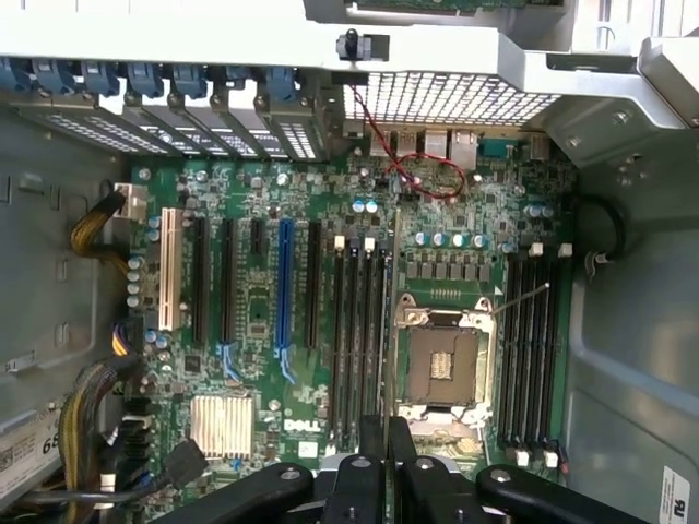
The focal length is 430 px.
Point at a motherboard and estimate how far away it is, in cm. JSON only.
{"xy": [262, 326], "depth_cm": 31.7}
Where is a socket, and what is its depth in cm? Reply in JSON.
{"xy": [441, 367], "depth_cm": 31.5}
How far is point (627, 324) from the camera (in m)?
0.253
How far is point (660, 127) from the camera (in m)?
0.174
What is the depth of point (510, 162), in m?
0.310
